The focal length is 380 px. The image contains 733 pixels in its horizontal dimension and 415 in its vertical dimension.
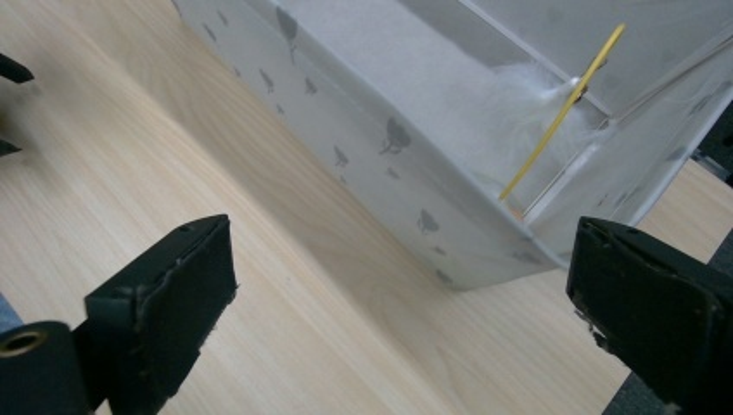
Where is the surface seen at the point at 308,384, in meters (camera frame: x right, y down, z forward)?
(-0.052, 0.161, 0.340)

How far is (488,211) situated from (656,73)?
29.0 cm

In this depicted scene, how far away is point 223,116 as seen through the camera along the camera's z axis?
0.417m

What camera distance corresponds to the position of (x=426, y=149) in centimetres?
20.1

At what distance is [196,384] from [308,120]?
0.850 ft

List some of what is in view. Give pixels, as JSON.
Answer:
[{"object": "yellow stick", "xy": [560, 113]}]

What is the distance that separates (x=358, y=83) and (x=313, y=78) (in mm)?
56

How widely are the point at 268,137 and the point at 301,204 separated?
87 mm

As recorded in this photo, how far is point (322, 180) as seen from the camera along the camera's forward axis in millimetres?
396

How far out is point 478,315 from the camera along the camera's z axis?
0.358 meters

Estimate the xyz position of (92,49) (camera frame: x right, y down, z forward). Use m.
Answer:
(-0.326, -0.188, 0.445)

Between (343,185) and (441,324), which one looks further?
(343,185)

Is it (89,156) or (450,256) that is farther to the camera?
(89,156)

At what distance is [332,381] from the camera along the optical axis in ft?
1.119

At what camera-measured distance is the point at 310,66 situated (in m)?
0.240

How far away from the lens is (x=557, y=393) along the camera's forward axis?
339 millimetres

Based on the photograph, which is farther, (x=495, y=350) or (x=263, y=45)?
(x=495, y=350)

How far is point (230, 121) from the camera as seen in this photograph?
415mm
